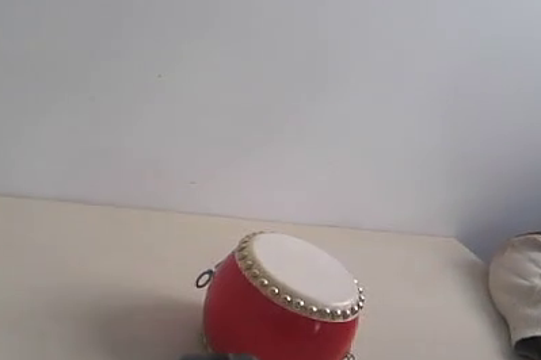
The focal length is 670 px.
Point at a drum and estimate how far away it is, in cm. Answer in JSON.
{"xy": [281, 310], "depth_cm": 53.4}
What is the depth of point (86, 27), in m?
0.62
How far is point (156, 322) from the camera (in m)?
0.61
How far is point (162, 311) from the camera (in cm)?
62.3
